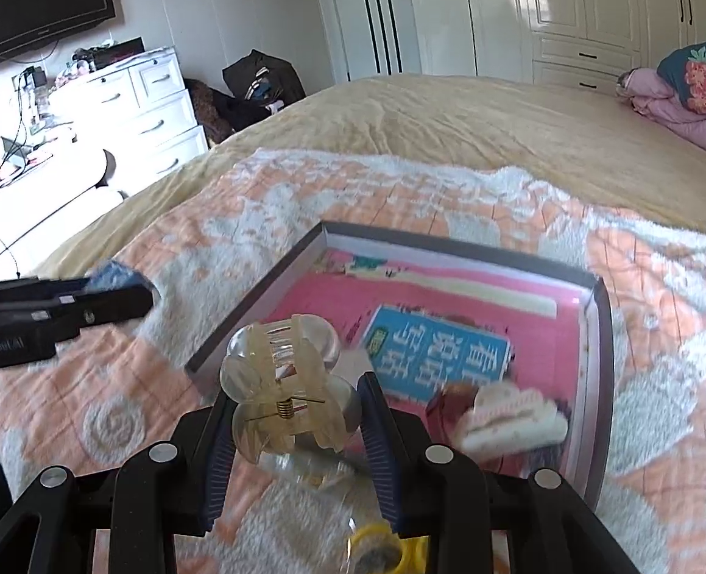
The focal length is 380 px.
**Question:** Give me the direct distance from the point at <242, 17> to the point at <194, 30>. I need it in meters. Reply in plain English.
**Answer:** It's about 0.48 m.

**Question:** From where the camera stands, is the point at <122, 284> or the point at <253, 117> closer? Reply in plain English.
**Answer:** The nearer one is the point at <122, 284>.

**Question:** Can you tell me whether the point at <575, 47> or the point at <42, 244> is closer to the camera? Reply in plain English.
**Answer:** The point at <42, 244>, I think.

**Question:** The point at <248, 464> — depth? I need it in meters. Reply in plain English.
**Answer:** About 0.23 m.

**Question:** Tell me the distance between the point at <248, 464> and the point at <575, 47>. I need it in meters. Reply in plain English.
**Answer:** ~2.72 m

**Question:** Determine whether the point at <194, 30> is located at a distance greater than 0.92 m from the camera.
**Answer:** yes

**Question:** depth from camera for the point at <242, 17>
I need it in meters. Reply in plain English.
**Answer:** I'd estimate 1.95 m.

